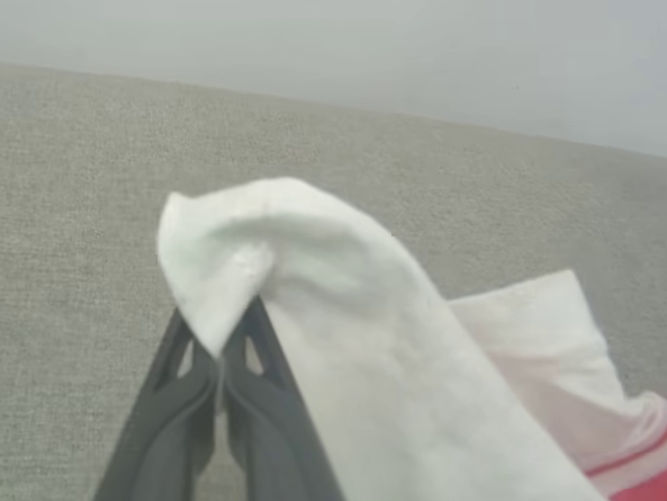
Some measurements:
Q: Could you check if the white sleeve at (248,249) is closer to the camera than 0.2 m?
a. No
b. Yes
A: b
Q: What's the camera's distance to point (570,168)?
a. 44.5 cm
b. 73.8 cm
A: a
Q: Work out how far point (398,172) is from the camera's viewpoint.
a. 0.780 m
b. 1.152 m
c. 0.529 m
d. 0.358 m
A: d
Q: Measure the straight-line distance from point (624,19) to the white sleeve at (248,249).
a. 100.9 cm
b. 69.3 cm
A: b
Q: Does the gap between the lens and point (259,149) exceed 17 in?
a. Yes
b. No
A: b
